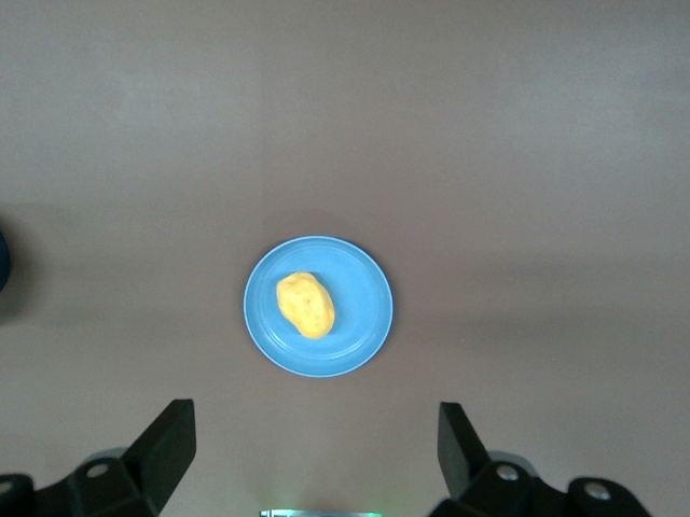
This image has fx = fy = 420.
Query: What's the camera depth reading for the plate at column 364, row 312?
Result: roughly 22.4 inches
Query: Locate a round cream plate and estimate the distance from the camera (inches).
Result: There isn't a round cream plate in this view.
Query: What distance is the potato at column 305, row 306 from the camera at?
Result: roughly 20.4 inches
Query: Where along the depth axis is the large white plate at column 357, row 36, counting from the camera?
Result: The camera can't see the large white plate from here.
